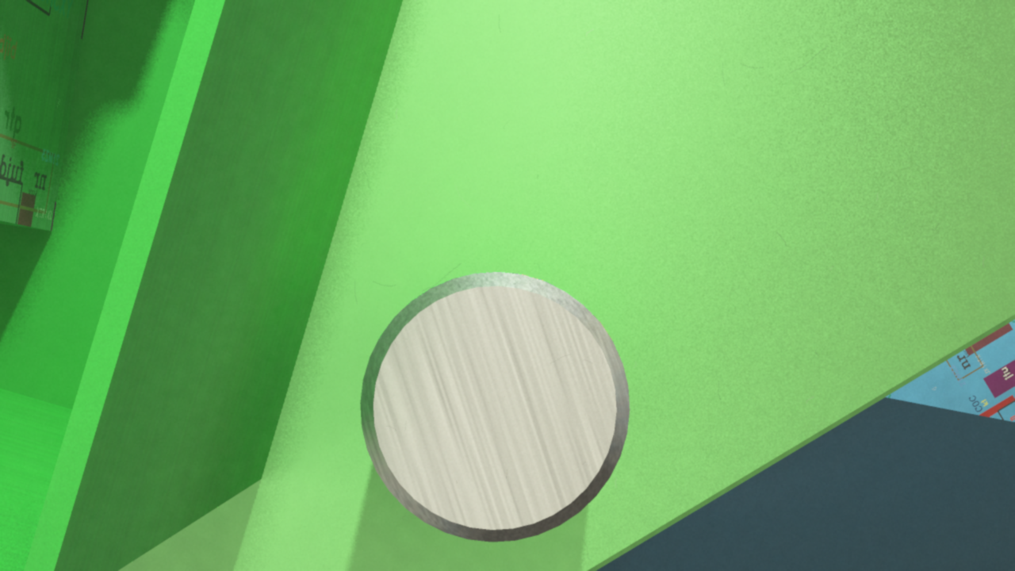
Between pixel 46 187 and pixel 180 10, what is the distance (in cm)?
7.8

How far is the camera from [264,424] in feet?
1.42

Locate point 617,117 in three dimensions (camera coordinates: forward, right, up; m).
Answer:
(0.464, 0.039, 0.060)

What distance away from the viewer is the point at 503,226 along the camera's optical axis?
46.3 cm

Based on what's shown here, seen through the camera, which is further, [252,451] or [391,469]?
[252,451]

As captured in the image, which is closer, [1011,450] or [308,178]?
[308,178]

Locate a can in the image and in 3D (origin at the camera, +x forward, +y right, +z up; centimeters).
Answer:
(495, 407), at (35.1, -0.3, -3.3)

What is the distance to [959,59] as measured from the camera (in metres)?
0.47

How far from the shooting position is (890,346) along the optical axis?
1.515 ft

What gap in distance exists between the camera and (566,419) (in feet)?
1.15

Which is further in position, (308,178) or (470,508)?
(308,178)

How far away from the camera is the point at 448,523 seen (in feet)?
1.15

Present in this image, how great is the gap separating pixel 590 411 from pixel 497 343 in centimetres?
3.1

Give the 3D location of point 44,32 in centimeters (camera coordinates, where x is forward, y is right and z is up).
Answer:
(42.5, -15.2, 8.3)

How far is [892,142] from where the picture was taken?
46.4cm

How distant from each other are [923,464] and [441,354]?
73.9cm

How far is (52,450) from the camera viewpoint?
0.37 meters
